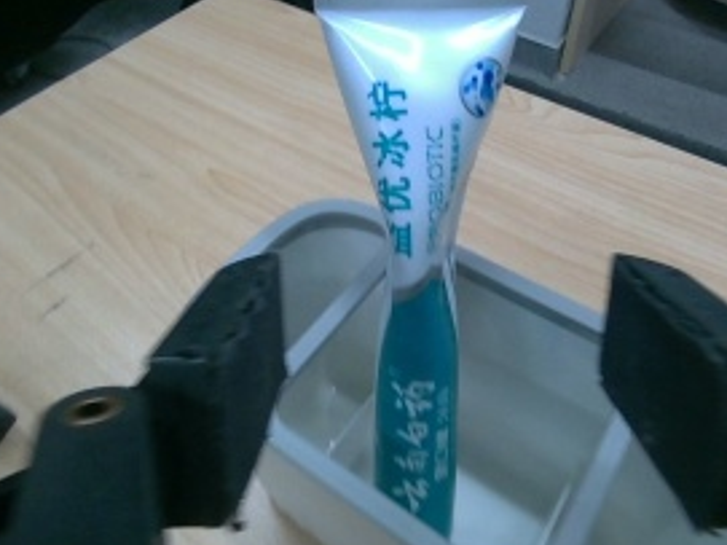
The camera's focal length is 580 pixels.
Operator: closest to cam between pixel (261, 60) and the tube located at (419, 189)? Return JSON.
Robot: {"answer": "tube located at (419, 189)"}
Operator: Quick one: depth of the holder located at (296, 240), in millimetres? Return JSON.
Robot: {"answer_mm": 188}
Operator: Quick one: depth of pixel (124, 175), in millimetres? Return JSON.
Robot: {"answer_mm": 361}
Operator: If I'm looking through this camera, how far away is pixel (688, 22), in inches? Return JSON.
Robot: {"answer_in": 59}
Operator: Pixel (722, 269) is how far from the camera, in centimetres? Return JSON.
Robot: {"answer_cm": 30}
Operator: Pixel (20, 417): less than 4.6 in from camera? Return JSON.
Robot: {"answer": false}
